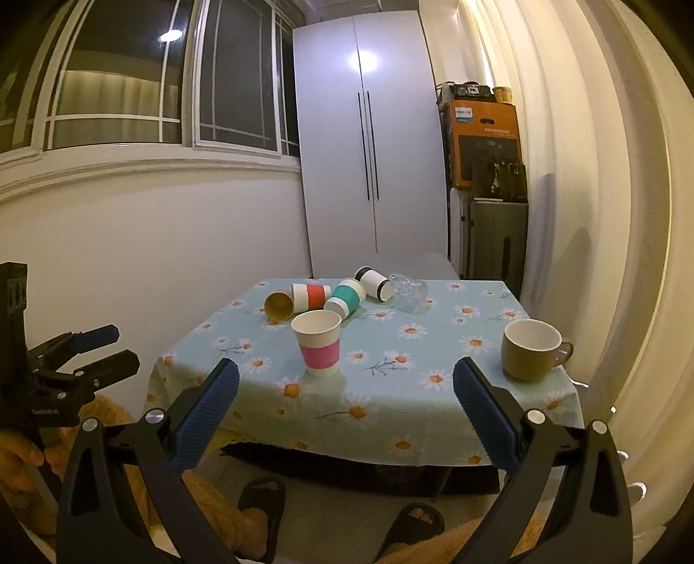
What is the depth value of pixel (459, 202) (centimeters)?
approx. 144.5 centimeters
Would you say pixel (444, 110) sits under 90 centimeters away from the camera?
no
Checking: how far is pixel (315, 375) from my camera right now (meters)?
approx. 0.410 meters
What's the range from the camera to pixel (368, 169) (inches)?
approx. 66.7 inches
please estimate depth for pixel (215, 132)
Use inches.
approx. 39.8 inches
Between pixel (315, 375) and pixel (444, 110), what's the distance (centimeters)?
approx. 172.5 centimeters
